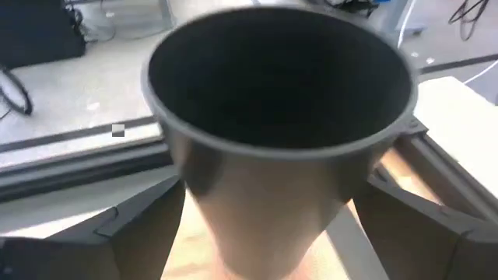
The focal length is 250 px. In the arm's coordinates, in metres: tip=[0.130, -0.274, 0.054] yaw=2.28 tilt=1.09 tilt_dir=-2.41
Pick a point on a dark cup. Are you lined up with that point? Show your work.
Dark cup: at (272, 117)
Where the gripper would land if lowered vertically: (266, 243)
Offset right in the picture ≈ 0.003 m
Offset up in the picture ≈ 0.040 m
Picture right, in the arm's axes = (cos(yaw), sin(yaw)) = (cos(2.28), sin(2.28)) = (-0.651, 0.759)
Picture up, in the arm's axes = (-sin(yaw), cos(yaw)) = (-0.759, -0.651)
Move = offset right × picture right + offset up × picture up = 0.003 × (-0.651, 0.759) + 0.040 × (-0.759, -0.651) = (-0.032, -0.024) m
Target = tip + move = (0.130, -0.274) + (-0.032, -0.024) = (0.098, -0.298) m
Length of the move = √((-0.032)² + (-0.024)²) = 0.040 m
Lined up (within 0.02 m)? 0.040 ≥ 0.02, so no
